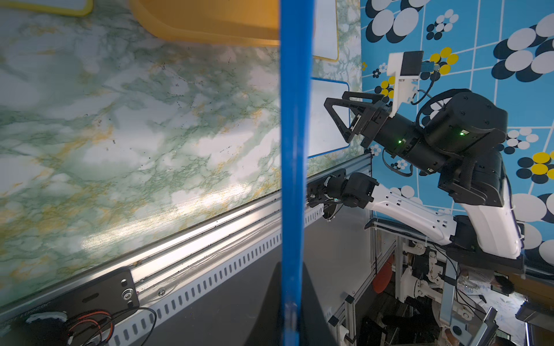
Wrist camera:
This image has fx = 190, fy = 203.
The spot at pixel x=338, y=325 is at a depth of 0.73 metres.
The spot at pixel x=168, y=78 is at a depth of 0.32 metres.
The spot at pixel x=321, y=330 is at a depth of 0.06 metres.
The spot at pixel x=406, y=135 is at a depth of 0.31 metres.
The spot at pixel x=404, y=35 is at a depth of 0.67 metres.
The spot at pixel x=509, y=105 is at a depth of 0.53 metres.
